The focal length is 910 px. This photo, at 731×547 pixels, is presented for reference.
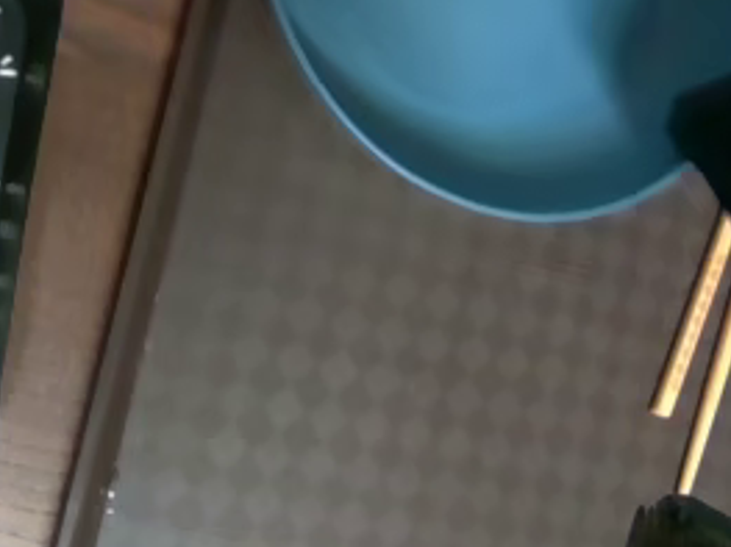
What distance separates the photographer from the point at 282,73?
33.5 cm

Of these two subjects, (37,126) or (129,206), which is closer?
(37,126)

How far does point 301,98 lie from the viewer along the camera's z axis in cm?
33.8

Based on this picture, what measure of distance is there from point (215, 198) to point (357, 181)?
0.056 m

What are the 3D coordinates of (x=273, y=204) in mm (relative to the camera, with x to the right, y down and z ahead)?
(-35, -26, 334)

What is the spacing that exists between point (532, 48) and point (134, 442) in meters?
0.219

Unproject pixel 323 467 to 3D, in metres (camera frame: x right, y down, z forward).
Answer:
(-0.017, 0.072, 0.341)

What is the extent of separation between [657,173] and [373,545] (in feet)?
0.563

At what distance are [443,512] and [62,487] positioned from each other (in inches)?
5.71

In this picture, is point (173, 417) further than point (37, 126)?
Yes

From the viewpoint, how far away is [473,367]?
365 millimetres

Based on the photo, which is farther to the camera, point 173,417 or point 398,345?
point 398,345

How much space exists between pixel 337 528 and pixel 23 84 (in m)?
0.198

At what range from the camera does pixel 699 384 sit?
1.329 ft

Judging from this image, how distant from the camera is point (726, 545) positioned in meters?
0.085

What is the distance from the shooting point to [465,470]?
0.363 m

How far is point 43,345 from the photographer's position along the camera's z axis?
30.4 cm

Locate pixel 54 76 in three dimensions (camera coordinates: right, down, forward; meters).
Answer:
(-0.110, -0.070, 0.305)

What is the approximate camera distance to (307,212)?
33.9 centimetres

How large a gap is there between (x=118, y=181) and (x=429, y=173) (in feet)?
0.363

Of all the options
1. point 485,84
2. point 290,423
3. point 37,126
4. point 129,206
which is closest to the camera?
point 37,126

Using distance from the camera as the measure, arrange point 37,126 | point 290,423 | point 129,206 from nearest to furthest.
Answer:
point 37,126
point 129,206
point 290,423

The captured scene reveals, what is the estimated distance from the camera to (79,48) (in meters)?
0.307
